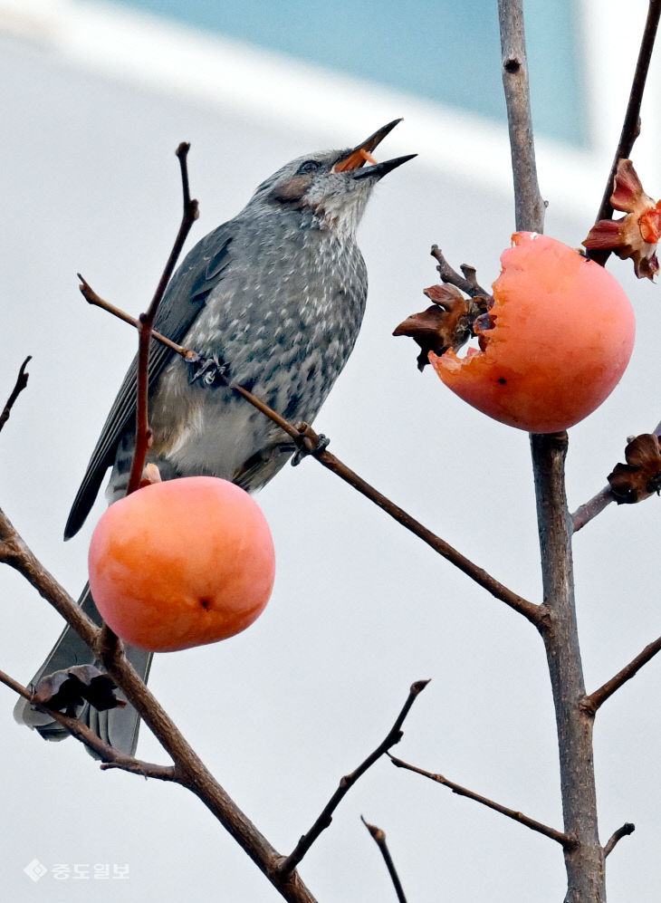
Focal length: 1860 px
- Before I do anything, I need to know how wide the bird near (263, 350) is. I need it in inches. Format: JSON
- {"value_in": 2.7}
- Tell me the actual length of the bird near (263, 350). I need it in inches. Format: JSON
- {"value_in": 10.4}
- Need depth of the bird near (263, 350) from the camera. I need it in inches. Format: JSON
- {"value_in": 26.7}
